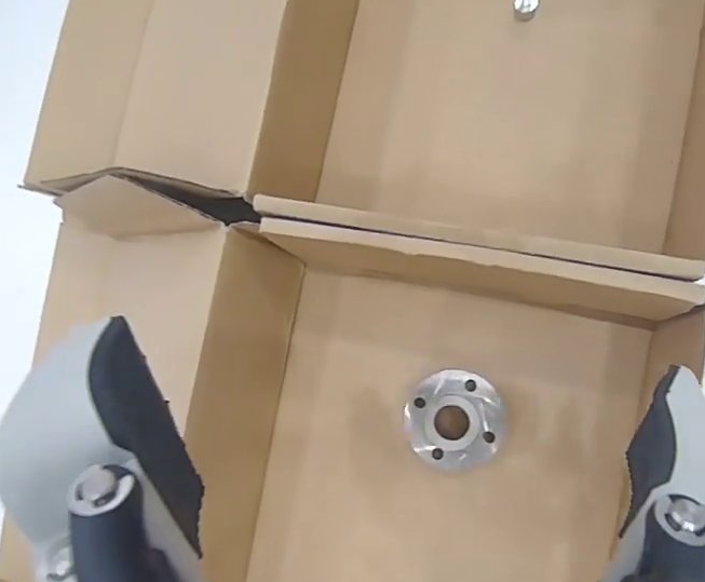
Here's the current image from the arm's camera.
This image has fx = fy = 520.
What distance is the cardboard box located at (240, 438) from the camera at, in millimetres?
293
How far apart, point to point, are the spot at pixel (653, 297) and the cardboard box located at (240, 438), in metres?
0.225
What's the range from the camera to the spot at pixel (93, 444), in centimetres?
8.3
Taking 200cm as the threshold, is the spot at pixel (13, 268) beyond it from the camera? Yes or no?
No
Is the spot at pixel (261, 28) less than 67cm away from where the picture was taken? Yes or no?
Yes
